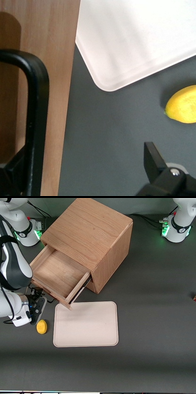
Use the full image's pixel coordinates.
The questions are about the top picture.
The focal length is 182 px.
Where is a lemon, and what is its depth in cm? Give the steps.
Location: (192, 103)
Endpoints: (188, 86), (195, 122)
Size in the image = √((195 - 188)² + (122 - 86)²) = 37 px
Actual size ≈ 5.9 cm
Depth = focal length × actual size / size in the image = 182 × 5.9 / 37 = 29.0 cm
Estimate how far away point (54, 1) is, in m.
0.157
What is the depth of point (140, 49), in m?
0.333
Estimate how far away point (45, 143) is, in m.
0.179
